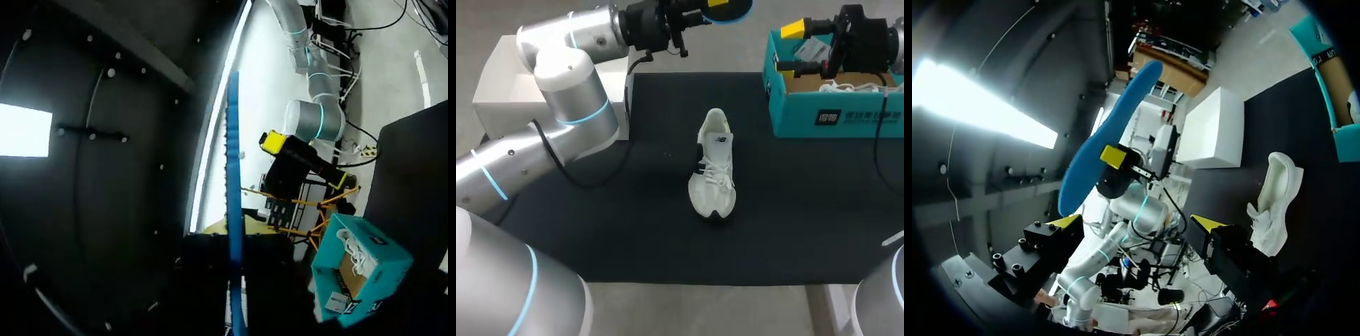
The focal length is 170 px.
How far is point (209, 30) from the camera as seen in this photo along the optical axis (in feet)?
9.561

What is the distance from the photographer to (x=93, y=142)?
1759 millimetres

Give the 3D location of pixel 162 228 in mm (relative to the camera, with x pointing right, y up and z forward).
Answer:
(-1399, -1399, 3509)

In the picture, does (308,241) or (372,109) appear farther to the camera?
(308,241)

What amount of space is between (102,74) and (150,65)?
28.88 inches

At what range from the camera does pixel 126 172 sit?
2489 mm

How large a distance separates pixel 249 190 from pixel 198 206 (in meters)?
1.215

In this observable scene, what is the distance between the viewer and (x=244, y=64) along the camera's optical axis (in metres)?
3.062

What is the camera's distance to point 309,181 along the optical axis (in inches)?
104.71

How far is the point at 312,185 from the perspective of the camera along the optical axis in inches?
108.58

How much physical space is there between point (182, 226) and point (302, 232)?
2.374 meters

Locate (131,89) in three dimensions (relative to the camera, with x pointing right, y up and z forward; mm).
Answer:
(-1456, 1168, 2104)

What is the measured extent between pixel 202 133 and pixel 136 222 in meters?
2.152

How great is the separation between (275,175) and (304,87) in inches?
129.05

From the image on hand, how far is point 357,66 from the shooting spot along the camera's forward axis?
5.894ft

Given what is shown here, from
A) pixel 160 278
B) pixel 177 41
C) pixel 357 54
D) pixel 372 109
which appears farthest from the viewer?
pixel 160 278

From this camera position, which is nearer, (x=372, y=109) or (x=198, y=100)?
(x=372, y=109)

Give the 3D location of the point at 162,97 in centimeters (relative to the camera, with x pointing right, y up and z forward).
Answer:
(-117.9, 129.7, 282.1)

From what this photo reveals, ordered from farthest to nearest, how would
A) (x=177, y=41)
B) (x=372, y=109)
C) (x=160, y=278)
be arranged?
(x=160, y=278)
(x=177, y=41)
(x=372, y=109)

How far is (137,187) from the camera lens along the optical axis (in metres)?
2.770

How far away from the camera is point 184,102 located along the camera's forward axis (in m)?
3.165

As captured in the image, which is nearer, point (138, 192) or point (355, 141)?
point (355, 141)

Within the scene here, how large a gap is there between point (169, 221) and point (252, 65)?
378.9 cm
